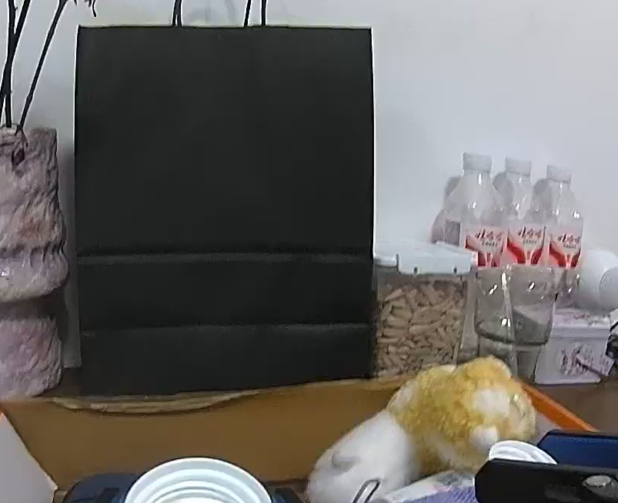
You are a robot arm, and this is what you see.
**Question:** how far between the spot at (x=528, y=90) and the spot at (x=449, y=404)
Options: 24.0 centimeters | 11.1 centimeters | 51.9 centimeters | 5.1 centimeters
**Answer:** 51.9 centimeters

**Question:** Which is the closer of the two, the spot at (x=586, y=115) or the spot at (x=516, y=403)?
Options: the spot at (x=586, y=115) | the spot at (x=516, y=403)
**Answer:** the spot at (x=516, y=403)

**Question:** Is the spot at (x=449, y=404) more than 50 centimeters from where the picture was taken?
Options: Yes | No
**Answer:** No

